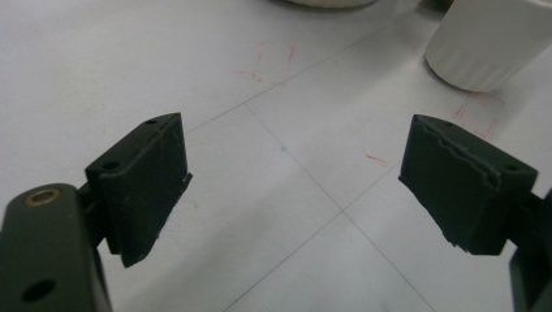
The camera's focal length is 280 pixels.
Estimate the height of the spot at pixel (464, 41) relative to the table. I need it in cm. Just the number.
4
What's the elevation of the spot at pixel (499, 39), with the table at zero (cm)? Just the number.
5
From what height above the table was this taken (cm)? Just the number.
14
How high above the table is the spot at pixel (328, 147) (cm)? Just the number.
0
